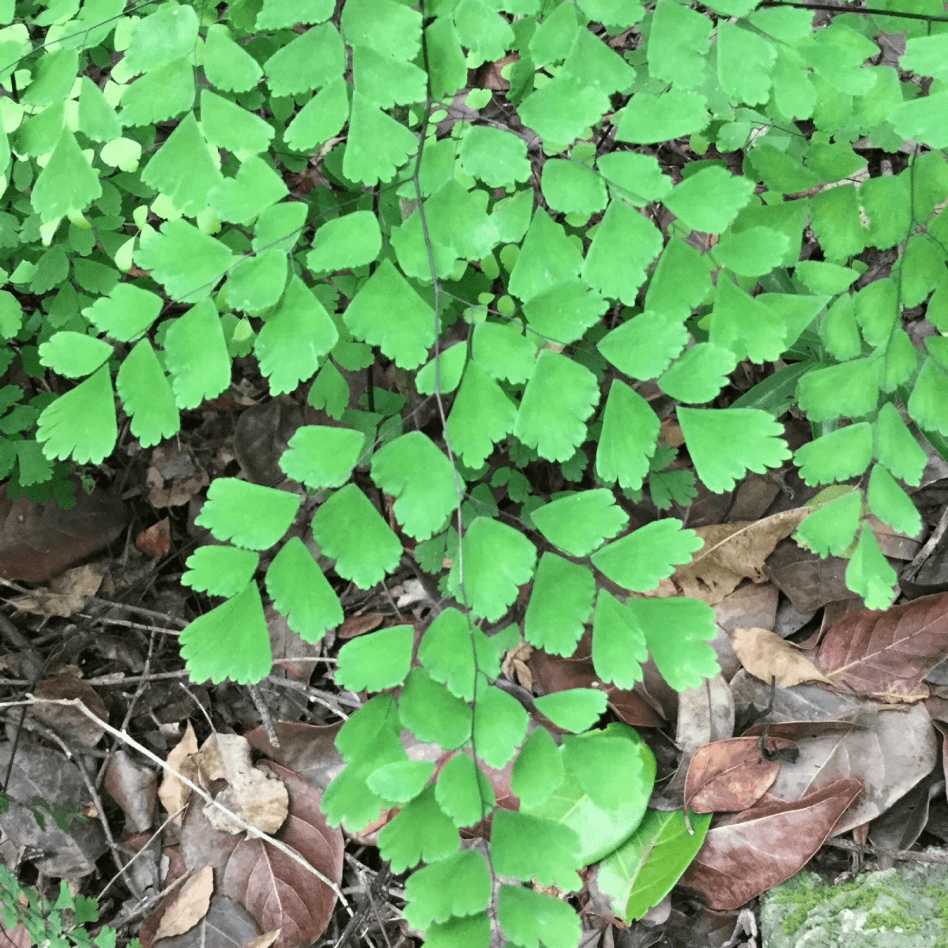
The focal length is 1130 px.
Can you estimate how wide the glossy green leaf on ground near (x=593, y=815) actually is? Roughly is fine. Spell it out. Four centimetres.
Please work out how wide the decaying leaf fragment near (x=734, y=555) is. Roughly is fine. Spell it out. Two centimetres.
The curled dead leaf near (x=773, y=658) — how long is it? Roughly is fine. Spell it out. Three centimetres.
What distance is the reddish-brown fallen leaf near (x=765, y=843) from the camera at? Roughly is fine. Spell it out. Thirty-one centimetres.
